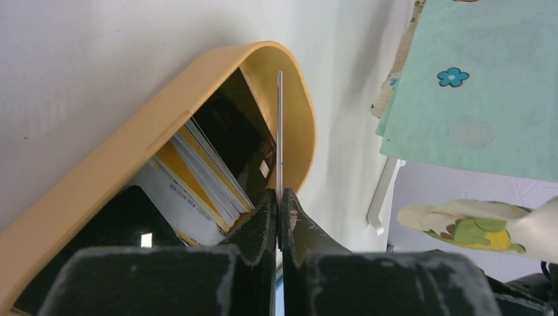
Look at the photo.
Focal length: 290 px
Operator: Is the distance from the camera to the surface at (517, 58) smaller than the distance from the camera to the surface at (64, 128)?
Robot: No.
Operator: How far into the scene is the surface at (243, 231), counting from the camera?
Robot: 8.9cm.
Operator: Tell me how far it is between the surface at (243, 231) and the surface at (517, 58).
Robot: 30.8cm.
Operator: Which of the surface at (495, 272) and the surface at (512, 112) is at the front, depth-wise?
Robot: The surface at (512, 112).
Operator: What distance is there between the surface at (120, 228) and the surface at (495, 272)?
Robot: 77.4cm.
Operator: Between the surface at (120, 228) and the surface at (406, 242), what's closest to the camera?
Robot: The surface at (120, 228).
